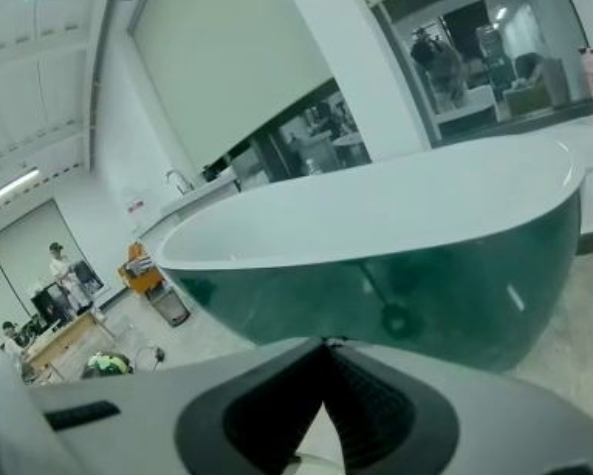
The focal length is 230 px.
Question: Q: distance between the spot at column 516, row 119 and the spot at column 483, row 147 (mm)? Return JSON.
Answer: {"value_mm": 455}

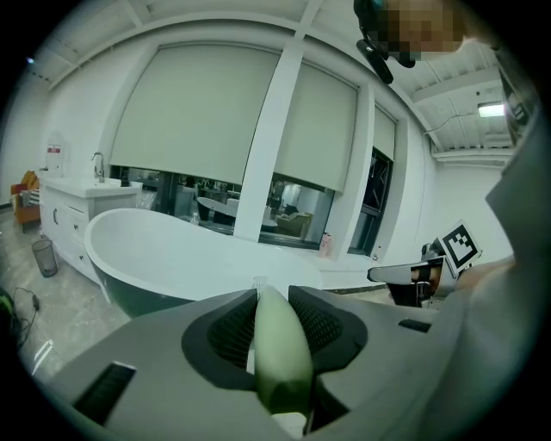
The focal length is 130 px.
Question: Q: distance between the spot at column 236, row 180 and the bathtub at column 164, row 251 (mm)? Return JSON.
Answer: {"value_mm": 757}

